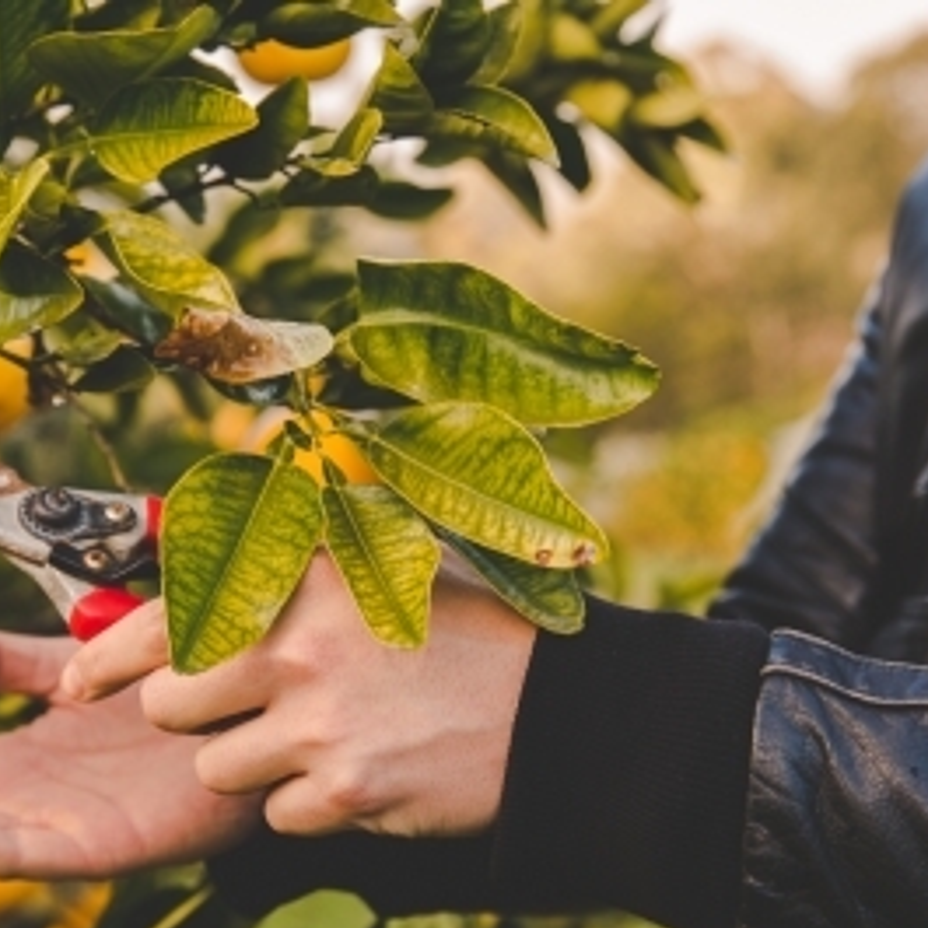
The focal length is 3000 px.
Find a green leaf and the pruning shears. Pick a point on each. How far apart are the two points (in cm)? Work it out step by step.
Green leaf: at (488, 348), depth ≈ 92.0 cm
Pruning shears: at (40, 527), depth ≈ 98.1 cm
Difference in the image plane ≈ 15.3 cm
Depth difference = 98.1 - 92.0 = 6.1 cm
Total distance = sqrt(difference in the image plane^2 + depth difference^2) = sqrt(15.3^2 + 6.1^2) = 16.5 cm
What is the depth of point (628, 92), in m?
1.181
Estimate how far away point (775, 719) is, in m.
0.960
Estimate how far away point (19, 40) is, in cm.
91.1
